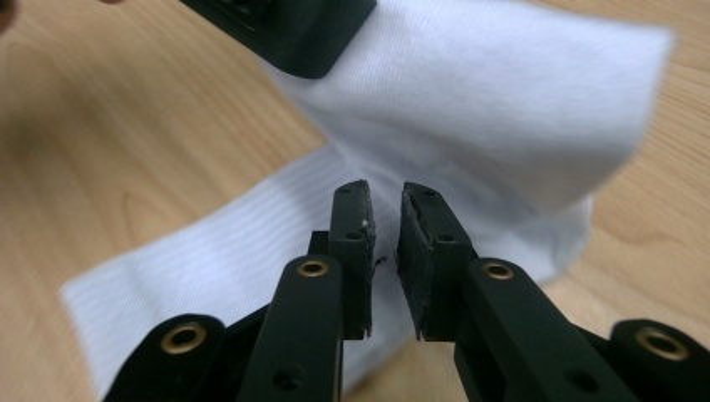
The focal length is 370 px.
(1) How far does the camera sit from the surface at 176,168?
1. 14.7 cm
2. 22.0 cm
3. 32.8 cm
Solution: 1
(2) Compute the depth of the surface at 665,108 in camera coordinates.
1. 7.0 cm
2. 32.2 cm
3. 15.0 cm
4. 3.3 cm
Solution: 3
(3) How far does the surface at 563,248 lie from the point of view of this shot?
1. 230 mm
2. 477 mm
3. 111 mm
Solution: 3
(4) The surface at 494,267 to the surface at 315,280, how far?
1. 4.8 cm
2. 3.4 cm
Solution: 2
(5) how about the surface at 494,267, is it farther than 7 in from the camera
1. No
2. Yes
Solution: 1
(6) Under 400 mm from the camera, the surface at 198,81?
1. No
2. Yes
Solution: 2
